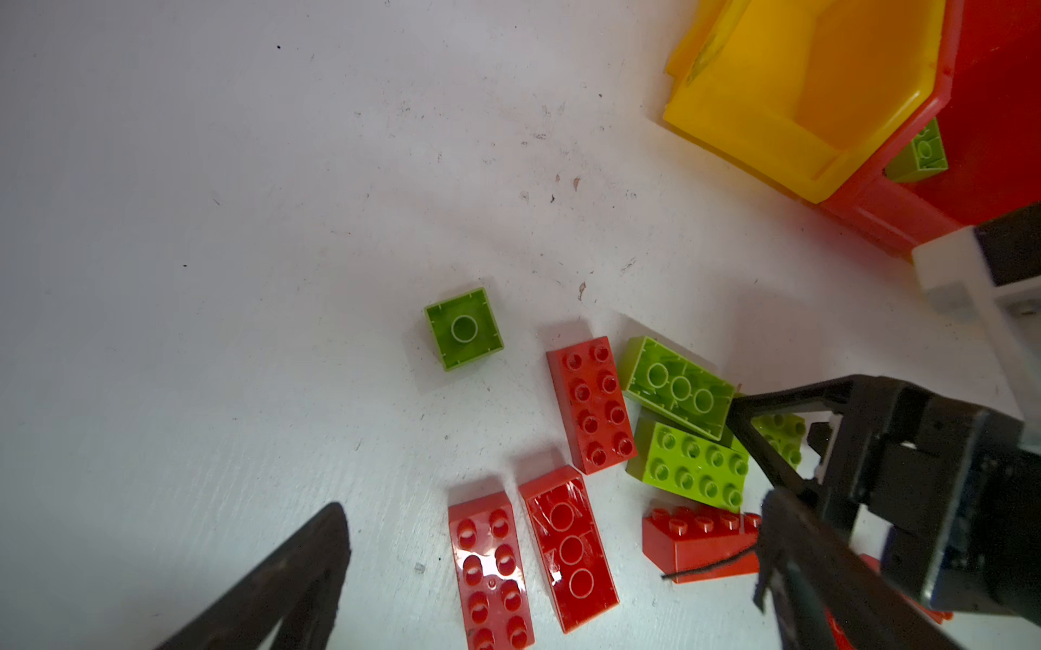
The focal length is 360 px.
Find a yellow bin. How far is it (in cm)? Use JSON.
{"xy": [804, 77], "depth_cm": 28.0}
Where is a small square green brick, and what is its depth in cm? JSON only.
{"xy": [681, 463], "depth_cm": 20.5}
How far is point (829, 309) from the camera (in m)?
0.264
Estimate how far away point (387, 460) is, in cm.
18.9
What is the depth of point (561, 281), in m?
0.221
